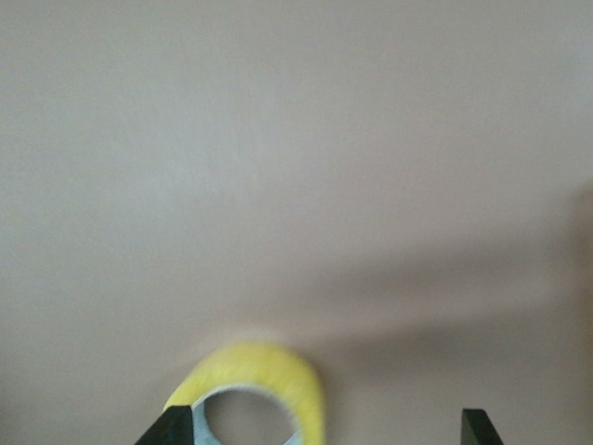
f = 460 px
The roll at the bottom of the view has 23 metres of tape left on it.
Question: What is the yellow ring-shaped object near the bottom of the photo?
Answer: It looks like a roll of tape.

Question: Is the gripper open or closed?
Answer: The gripper is open, with its two dark fingertips far apart.

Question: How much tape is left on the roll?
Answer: 23 metres

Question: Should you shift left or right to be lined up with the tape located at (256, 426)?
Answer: Left

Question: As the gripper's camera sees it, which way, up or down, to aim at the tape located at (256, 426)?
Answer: Down

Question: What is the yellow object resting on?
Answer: A plain greyish surface

